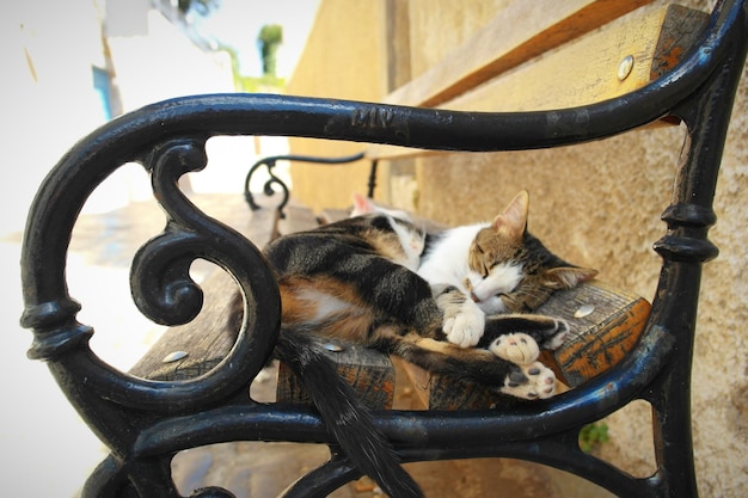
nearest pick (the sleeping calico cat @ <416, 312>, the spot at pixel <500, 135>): spot at pixel <500, 135>
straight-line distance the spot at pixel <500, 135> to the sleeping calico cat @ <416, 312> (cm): 17.9
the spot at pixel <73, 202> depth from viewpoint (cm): 38.9
